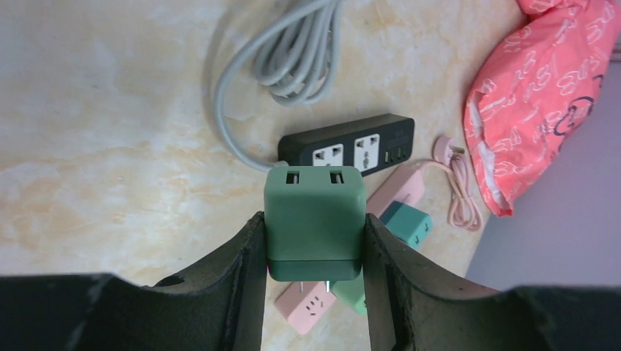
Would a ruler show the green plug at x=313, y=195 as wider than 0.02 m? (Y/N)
Y
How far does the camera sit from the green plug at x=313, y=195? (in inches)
Roughly 4.8 in.
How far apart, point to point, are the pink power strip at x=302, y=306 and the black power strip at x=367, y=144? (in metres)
Somewhere around 0.173 m.
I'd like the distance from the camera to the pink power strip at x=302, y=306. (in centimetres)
31.4 cm, roughly.
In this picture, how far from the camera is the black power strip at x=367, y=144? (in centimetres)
Estimated at 30.1 cm.
